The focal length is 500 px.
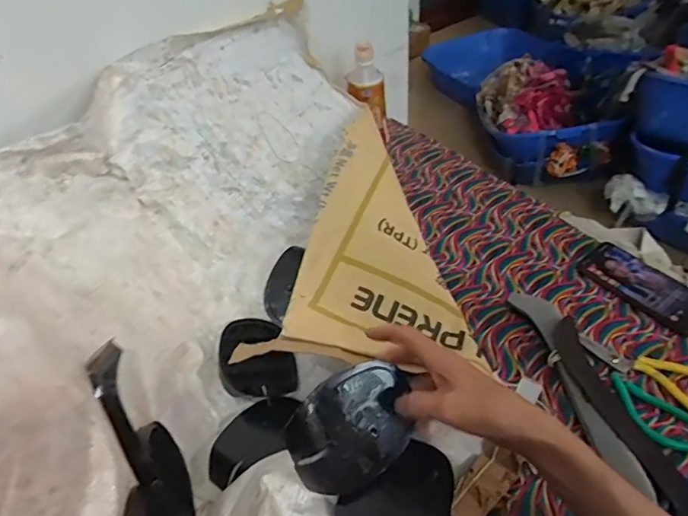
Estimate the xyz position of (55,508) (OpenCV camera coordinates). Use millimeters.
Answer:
(-157, 136, 279)

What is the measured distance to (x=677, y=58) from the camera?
2011 millimetres

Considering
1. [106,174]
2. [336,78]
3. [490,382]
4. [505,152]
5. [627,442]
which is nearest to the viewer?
[490,382]

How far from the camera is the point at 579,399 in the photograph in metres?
0.581

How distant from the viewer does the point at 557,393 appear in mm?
597

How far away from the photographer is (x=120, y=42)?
2.329 ft

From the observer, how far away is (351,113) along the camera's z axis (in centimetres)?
85.6

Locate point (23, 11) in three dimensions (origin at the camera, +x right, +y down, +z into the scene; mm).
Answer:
(-396, -306, 637)

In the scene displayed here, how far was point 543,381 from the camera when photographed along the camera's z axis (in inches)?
23.94

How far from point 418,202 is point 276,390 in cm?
43.6

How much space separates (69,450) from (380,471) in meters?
0.246

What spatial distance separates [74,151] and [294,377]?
38.2 cm

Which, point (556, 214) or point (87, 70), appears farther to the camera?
point (556, 214)

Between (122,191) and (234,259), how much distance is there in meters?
0.168

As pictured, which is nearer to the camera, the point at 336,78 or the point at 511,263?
the point at 511,263

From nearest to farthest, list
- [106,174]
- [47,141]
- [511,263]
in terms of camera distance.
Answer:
[47,141] < [106,174] < [511,263]

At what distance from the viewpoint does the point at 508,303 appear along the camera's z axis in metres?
0.680

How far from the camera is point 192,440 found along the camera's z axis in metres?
0.543

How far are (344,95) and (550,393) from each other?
58.8 centimetres

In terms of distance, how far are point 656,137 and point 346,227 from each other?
5.854 ft

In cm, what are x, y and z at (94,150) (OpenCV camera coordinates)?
(-30.4, -13.2, 62.5)

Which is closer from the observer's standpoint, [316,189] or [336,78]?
[316,189]

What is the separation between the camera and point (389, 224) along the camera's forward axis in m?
0.692
